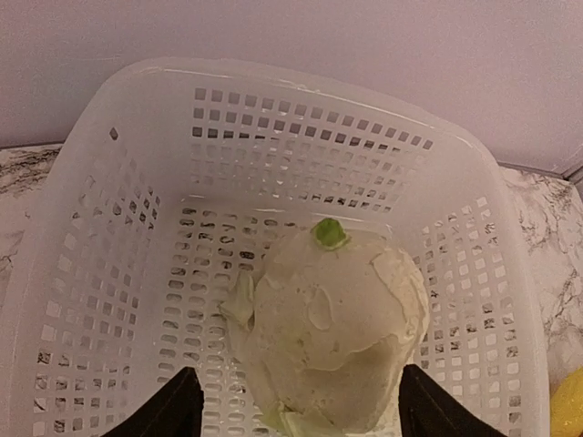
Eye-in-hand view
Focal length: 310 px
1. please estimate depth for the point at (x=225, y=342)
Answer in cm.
around 19.0 cm
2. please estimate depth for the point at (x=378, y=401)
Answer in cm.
around 12.5 cm
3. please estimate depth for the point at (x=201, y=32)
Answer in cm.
around 18.9 cm
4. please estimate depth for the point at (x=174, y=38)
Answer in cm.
around 18.7 cm
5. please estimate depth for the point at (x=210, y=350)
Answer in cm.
around 18.5 cm
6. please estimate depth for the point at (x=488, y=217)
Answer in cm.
around 18.1 cm
